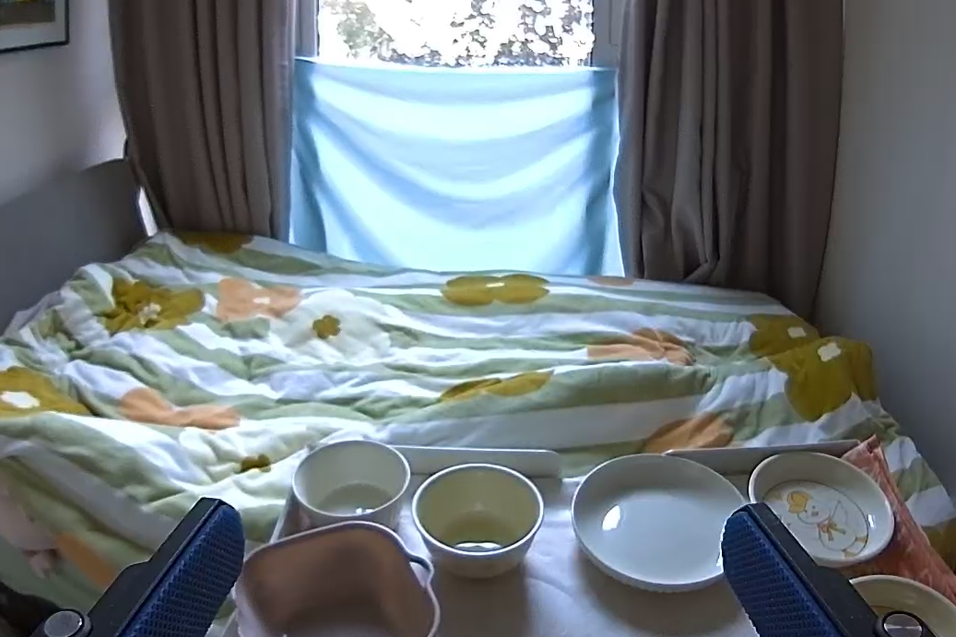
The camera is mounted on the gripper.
(1) Which of the image's two halves, left or right, should you print if you want the part of the round white plate located at (647, 517) out of the print?
Solution: Left
(2) Gust hitting the round white plate located at (647, 517) on its centre-facing side: would it move left or right in the photo?
Solution: Right
